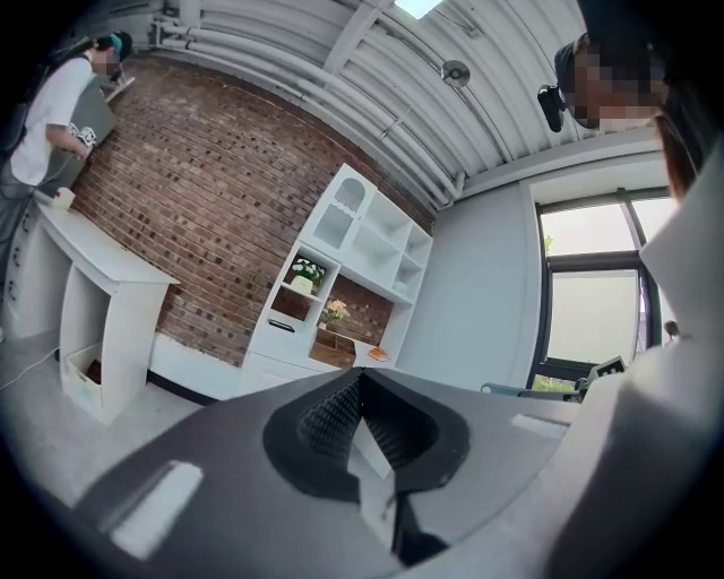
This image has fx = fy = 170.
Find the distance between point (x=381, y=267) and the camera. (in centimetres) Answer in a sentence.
I'd say 140.7 cm.
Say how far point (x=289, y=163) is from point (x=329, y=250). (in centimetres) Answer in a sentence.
It comes to 88.1 cm.
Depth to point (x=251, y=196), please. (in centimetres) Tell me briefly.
101.4 cm from the camera.
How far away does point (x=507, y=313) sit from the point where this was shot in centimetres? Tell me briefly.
About 101.3 cm.
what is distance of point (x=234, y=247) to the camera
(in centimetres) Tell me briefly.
Maybe 97.5 cm.
